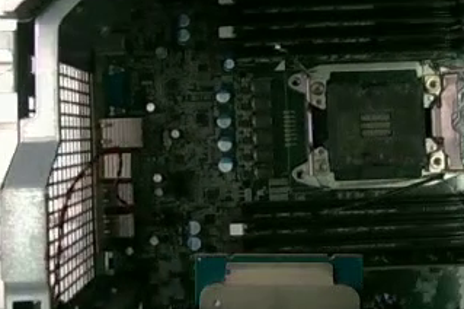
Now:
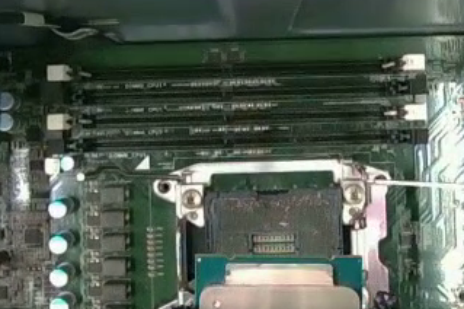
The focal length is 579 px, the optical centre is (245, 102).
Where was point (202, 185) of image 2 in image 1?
[324, 79]
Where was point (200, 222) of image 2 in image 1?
[322, 106]
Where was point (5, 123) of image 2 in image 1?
[183, 35]
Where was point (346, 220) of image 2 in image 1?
[427, 104]
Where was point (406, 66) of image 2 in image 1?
out of view
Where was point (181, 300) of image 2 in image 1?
[311, 161]
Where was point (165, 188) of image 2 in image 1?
[296, 83]
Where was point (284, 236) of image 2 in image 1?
[382, 116]
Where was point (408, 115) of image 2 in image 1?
out of view
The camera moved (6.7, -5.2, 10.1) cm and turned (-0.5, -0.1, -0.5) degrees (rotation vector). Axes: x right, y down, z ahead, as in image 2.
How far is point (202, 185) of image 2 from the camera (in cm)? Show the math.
Same point in image 1: (324, 79)
Lens distortion: small
Without the rotation = (324, 79) rotated by (0.5, 0.1, 0.5) degrees = (325, 75)
Parallax in x = 325 - 202 = 123 px
Pixels from centre = 325 - 245 = 80 px
Depth = (focal length · move right - pixels from centre · move ahead) / parallax = (579 · 6.7 - 80 · 10.1) / 123 = (3879.3 - 808) / 123 = 3071.3 / 123 = 25.0 cm
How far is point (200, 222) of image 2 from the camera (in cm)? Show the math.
Same point in image 1: (322, 106)
Lens distortion: small
Without the rotation = (322, 106) rotated by (0.5, 0.1, 0.5) degrees = (323, 102)
Parallax in x = 323 - 200 = 123 px
Pixels from centre = 323 - 245 = 78 px
Depth = (focal length · move right - pixels from centre · move ahead) / parallax = (579 · 6.7 - 78 · 10.1) / 123 = (3879.3 - 787.8) / 123 = 3091.5 / 123 = 25.1 cm
